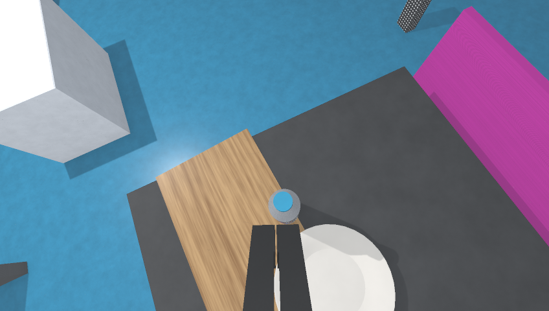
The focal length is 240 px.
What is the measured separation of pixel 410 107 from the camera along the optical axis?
575mm

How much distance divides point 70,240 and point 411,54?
7.675 feet

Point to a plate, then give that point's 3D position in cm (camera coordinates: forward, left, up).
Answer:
(344, 271), at (47.3, -13.8, -23.1)

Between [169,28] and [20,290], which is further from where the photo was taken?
[169,28]

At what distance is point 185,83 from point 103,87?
474 millimetres

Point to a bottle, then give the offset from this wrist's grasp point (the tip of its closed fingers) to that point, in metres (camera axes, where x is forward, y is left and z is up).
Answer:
(284, 205), offset (0.213, -0.014, -0.028)

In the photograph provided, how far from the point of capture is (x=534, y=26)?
5.031 ft

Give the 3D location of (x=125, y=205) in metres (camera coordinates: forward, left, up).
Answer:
(1.384, 0.866, -0.288)

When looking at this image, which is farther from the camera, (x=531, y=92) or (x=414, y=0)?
(x=414, y=0)

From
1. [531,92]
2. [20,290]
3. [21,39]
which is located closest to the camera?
[531,92]

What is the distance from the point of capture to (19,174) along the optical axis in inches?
59.04

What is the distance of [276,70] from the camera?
158.8 cm

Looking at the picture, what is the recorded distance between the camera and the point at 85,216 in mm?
1382

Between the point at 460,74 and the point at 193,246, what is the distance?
74.9cm

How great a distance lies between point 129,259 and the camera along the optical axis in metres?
1.288

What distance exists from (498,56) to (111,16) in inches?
93.81

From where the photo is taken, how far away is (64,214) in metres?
1.395

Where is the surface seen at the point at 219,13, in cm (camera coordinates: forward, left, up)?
(178.3, 41.4, 106.3)

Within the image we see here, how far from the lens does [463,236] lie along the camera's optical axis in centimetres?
48.1
